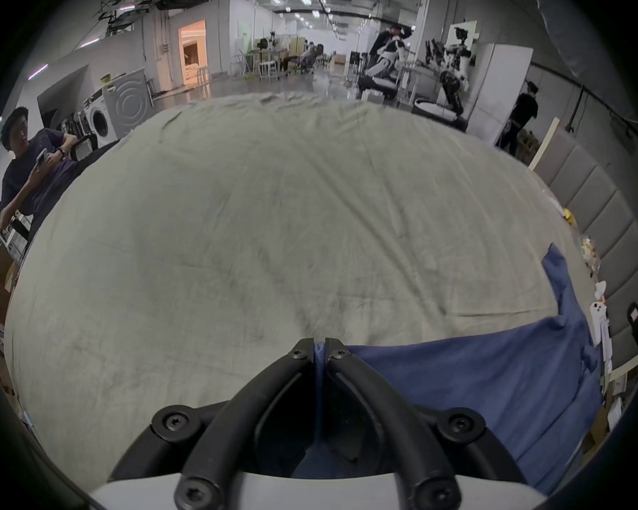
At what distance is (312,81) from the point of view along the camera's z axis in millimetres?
3332

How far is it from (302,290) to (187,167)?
32.0 centimetres

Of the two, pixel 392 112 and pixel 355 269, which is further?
pixel 392 112

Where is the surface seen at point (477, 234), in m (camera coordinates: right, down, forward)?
(0.266, -0.035, 0.269)

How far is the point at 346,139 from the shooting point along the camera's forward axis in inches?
15.44

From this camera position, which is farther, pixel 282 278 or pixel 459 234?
pixel 459 234

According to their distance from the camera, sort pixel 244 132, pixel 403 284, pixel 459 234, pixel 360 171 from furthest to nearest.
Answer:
1. pixel 244 132
2. pixel 360 171
3. pixel 459 234
4. pixel 403 284

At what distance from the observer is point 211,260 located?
0.199 metres

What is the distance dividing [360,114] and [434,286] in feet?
1.903

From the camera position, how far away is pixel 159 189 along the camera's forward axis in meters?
0.263

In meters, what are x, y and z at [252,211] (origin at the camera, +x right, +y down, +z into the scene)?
(-0.084, -0.055, 0.243)

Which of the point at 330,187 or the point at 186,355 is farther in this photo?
the point at 330,187

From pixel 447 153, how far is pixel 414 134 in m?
0.117

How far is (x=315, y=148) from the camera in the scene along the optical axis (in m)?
0.351

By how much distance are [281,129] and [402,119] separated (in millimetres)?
467

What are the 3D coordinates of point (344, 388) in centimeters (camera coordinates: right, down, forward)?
(1.1, 5.6, 7.1)

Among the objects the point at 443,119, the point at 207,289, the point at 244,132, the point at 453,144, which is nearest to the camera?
the point at 207,289

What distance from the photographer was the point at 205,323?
16.2 cm

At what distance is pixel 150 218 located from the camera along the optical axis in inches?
8.86

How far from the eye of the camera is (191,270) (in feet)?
0.623

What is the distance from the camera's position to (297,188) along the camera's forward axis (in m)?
0.275

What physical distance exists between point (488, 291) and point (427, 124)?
27.88 inches

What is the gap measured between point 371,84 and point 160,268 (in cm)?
389.6
